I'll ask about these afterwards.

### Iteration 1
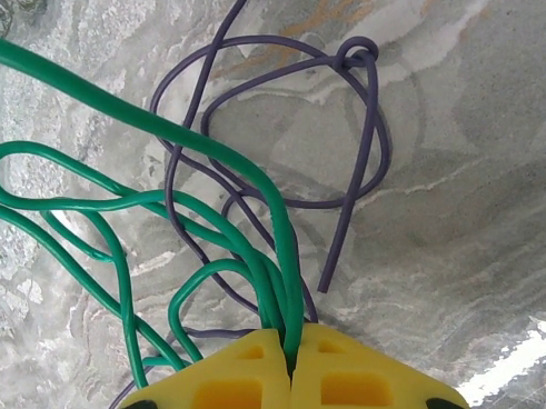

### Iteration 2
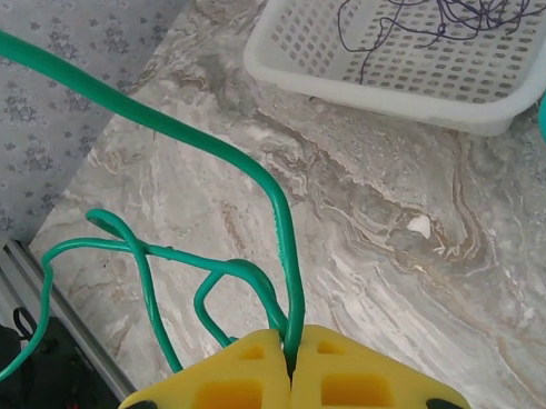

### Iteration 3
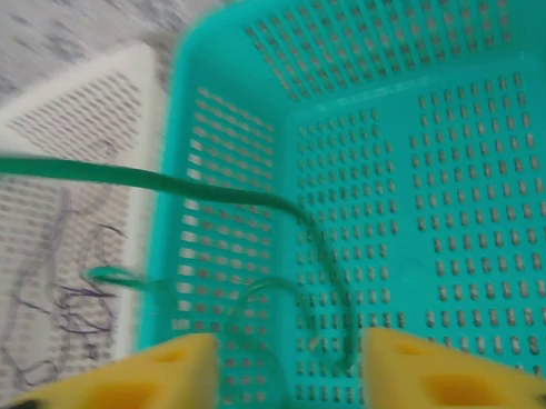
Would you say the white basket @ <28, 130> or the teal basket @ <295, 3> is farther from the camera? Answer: The white basket.
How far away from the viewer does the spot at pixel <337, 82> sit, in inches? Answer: 13.0 inches.
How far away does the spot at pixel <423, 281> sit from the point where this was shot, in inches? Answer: 10.8 inches.
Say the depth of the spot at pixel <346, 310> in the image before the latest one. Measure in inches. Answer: 15.0 inches.
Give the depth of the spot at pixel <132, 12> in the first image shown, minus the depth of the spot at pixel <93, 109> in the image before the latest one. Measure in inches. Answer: -24.0 inches.
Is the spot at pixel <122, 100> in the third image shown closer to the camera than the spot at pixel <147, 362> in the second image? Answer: Yes.
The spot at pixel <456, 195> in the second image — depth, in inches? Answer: 14.4 inches.
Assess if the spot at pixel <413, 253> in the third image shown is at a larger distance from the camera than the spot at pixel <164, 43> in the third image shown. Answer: No.
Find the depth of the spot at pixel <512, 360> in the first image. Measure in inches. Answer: 3.9 inches.
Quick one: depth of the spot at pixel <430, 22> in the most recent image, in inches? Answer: 10.9 inches.
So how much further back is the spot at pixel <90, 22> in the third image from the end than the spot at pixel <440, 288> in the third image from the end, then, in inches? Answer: 1.2 inches.
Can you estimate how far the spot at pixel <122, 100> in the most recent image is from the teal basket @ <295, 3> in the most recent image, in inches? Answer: 7.5 inches.
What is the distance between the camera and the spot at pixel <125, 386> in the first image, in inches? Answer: 7.0 inches.
